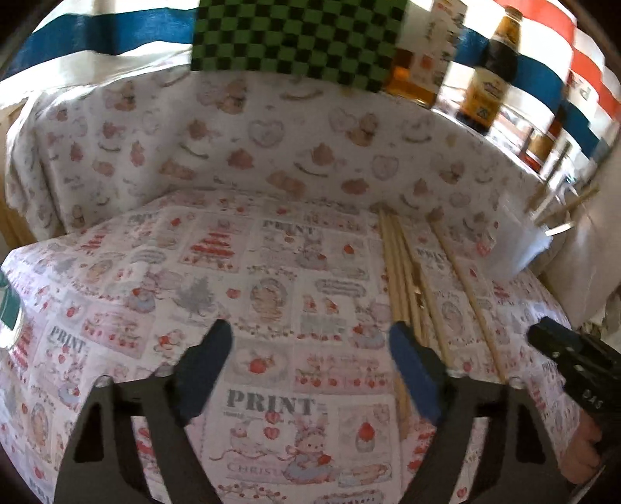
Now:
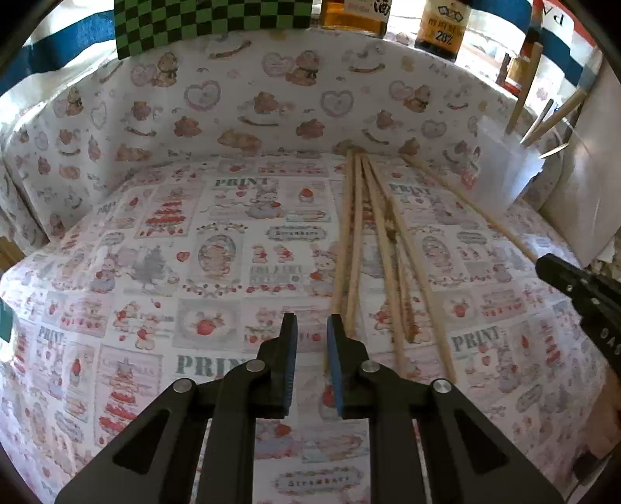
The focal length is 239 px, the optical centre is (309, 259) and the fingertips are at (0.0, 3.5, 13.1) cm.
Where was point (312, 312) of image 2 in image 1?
[354, 361]
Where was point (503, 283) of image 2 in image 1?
[503, 345]
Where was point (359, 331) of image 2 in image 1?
[390, 380]
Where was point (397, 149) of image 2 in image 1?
[424, 214]
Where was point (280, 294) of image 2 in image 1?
[327, 343]
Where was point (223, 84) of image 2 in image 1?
[288, 127]
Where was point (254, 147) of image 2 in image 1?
[298, 192]
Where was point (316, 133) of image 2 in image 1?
[359, 190]
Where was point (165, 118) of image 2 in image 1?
[221, 144]
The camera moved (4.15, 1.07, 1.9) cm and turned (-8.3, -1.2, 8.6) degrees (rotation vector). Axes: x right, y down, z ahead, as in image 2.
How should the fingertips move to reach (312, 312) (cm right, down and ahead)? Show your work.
Same point in image 1: (354, 361)
Lens distortion: too large to triangulate
Depth by eye ≈ 14.2 cm
Right of the camera = (x - centre x) · depth / focal length = (312 - 309) · 14.2 / 239 = 0.2 cm
Down from the camera = (y - centre y) · depth / focal length = (312 - 259) · 14.2 / 239 = 3.1 cm
Offset = (right, down, depth) - fingertips = (0.2, 3.1, 14.2) - (0.0, 3.5, 13.1) = (0.2, -0.4, 1.1) cm
Between the fingers? maybe
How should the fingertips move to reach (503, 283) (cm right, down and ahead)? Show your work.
Same point in image 1: (503, 345)
Lens distortion: too large to triangulate
Depth by eye ≈ 16.8 cm
Right of the camera ≈ 18.3 cm
Down from the camera ≈ 2.3 cm
Offset = (right, down, depth) - fingertips = (18.3, 2.3, 16.8) - (0.0, 3.5, 13.1) = (18.3, -1.2, 3.7) cm
Between the fingers? no
